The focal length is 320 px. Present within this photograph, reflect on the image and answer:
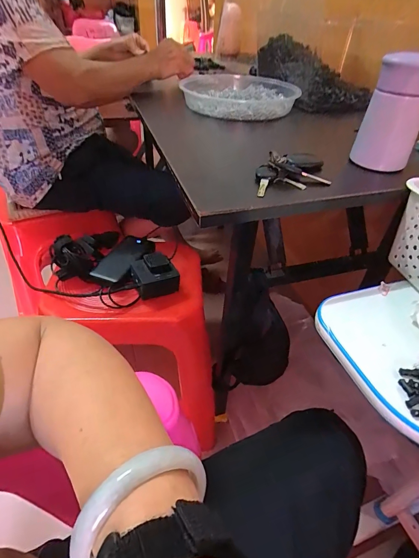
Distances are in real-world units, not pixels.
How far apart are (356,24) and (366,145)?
0.778 meters

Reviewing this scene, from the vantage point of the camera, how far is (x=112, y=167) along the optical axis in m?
0.784

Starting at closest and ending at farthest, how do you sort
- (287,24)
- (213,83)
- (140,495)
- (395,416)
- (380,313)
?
(140,495)
(395,416)
(380,313)
(213,83)
(287,24)

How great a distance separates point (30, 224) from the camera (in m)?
0.839

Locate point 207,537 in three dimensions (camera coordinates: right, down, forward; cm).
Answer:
(-0.1, 9.7, 12.1)

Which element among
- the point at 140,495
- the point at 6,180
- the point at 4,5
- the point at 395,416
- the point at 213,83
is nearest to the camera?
the point at 140,495

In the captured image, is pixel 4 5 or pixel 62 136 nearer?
pixel 4 5

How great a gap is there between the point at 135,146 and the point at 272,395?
158.8cm

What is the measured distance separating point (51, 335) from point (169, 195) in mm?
607

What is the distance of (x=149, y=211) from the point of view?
2.770 feet

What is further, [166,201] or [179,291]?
[166,201]

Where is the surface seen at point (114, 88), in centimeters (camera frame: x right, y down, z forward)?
(-19.7, -39.7, 67.2)

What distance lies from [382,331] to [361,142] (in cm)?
27.0

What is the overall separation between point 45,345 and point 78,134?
2.265 feet

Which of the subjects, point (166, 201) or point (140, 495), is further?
point (166, 201)

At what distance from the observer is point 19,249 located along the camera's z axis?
0.837m

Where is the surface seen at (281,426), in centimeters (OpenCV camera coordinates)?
(9.8, 20.1, 44.0)

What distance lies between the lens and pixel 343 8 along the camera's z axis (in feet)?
3.100

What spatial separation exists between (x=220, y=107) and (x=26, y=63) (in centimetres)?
39.2

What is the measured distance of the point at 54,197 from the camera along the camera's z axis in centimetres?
79.8

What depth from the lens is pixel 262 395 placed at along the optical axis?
766 mm

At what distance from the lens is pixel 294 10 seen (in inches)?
37.00

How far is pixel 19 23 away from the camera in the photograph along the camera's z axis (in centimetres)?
60.1
